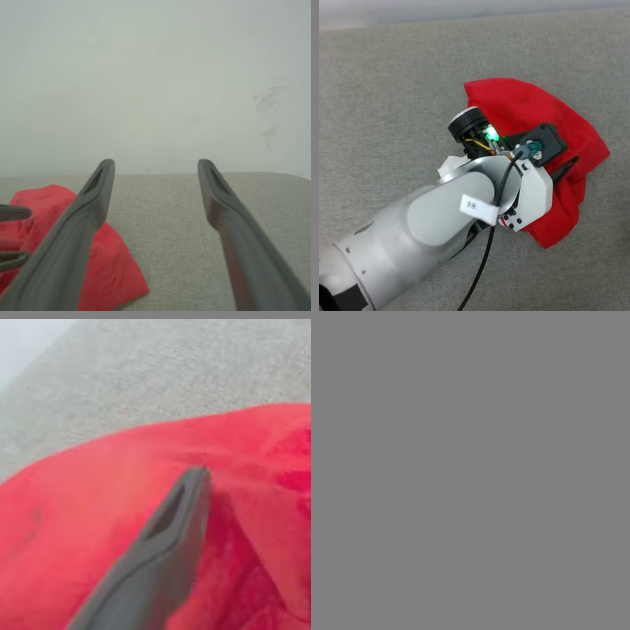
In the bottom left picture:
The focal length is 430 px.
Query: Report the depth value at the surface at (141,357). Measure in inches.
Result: 11.8 inches
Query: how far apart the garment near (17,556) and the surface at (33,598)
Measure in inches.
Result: 0.6 inches
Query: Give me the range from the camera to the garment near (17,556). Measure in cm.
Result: 15.4 centimetres
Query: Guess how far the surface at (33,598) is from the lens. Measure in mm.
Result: 144 millimetres
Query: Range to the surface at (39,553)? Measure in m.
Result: 0.149 metres
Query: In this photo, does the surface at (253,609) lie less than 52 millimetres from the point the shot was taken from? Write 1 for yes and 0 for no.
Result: 0
